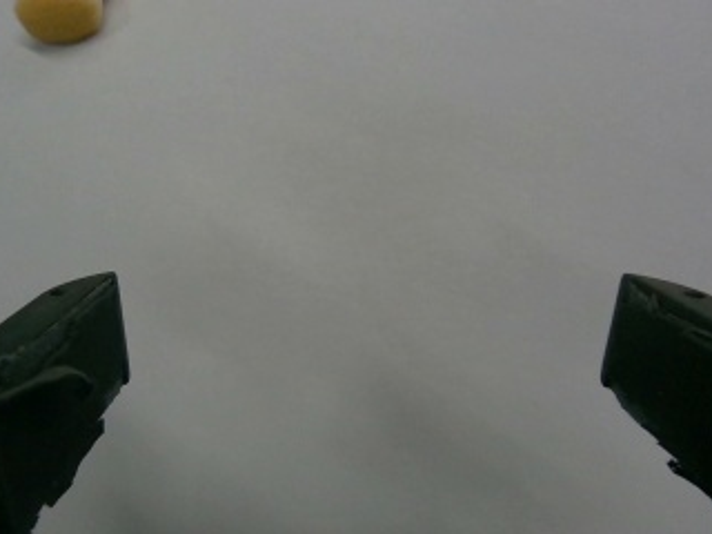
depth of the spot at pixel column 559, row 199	0.19 metres
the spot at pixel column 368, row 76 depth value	0.21 metres
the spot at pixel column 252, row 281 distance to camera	0.17 metres
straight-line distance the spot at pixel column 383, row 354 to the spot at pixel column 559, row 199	0.09 metres
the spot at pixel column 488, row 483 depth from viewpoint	0.15 metres
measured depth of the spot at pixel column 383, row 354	0.16 metres
